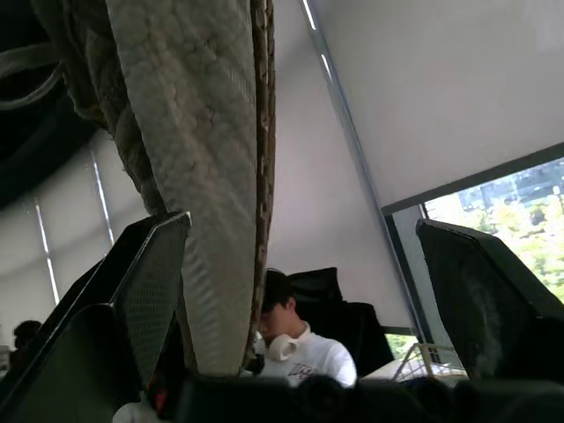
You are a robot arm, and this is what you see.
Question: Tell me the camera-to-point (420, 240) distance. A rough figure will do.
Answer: That's 10 centimetres.

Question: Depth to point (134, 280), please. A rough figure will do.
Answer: 7 centimetres or so.

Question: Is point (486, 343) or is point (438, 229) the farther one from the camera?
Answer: I think point (438, 229).

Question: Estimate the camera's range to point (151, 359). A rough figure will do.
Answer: Approximately 8 centimetres.

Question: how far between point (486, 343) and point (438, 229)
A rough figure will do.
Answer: They're about 3 centimetres apart.

